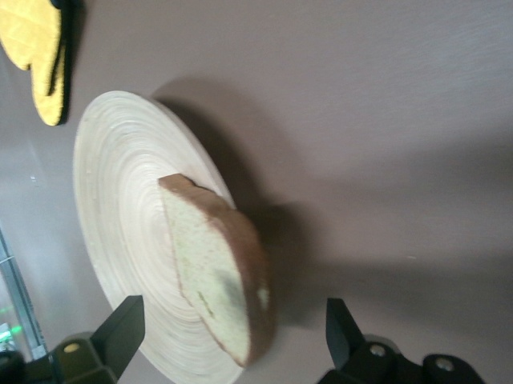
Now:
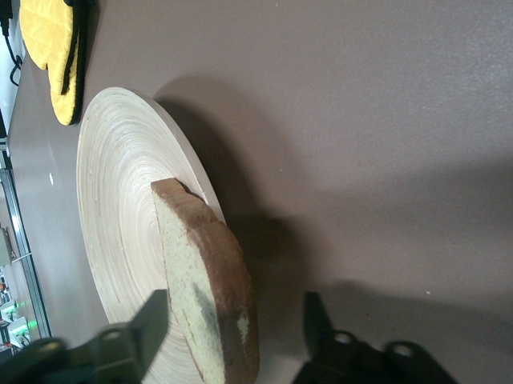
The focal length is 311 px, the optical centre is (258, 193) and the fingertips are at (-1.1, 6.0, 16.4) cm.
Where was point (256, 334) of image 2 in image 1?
[273, 302]
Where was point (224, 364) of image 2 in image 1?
[249, 328]
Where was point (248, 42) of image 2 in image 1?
[244, 47]
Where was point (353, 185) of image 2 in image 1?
[347, 172]
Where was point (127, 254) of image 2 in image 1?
[130, 248]
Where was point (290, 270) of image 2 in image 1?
[292, 249]
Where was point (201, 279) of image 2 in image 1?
[224, 260]
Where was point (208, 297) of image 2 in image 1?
[232, 274]
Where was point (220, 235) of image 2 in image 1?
[239, 221]
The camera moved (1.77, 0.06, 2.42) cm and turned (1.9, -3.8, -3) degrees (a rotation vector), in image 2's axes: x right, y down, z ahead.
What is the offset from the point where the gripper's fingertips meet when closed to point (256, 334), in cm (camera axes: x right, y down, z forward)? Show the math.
Same point in image 1: (273, 302)
Lens distortion: small
Without the rotation = (273, 302) rotated by (-1.9, 3.8, 3) degrees = (288, 315)
Disparity in x = 288 - 256 = 32 px
Pixels from centre = 288 - 258 = 30 px
Depth = (focal length · move right - pixels from centre · move ahead) / disparity = (311 · 1.77 - 30 · 2.42) / 32 = (550.47 - 72.6) / 32 = 477.87 / 32 = 14.9 cm
Right of the camera = (x - centre x) · depth / focal length = (256 - 258) · 14.9 / 311 = -0.1 cm
Down from the camera = (y - centre y) · depth / focal length = (334 - 193) · 14.9 / 311 = 6.8 cm
From the fingertips = (right, down, depth) - fingertips = (-0.1, 6.8, 14.9) - (-1.1, 6.0, 16.4) = (1.0, 0.8, -1.5) cm
Between the fingers? yes
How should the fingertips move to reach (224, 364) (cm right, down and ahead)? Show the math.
Same point in image 1: (249, 328)
Lens distortion: small
Without the rotation = (249, 328) rotated by (-1.9, 3.8, 3) degrees = (262, 340)
Disparity in x = 262 - 224 = 38 px
Pixels from centre = 262 - 258 = 4 px
Depth = (focal length · move right - pixels from centre · move ahead) / disparity = (311 · 1.77 - 4 · 2.42) / 38 = (550.47 - 9.68) / 38 = 540.79 / 38 = 14.2 cm
Right of the camera = (x - centre x) · depth / focal length = (224 - 258) · 14.2 / 311 = -1.6 cm
Down from the camera = (y - centre y) · depth / focal length = (364 - 193) · 14.2 / 311 = 7.8 cm
From the fingertips = (right, down, depth) - fingertips = (-1.6, 7.8, 14.2) - (-1.1, 6.0, 16.4) = (-0.5, 1.8, -2.2) cm
Between the fingers? maybe
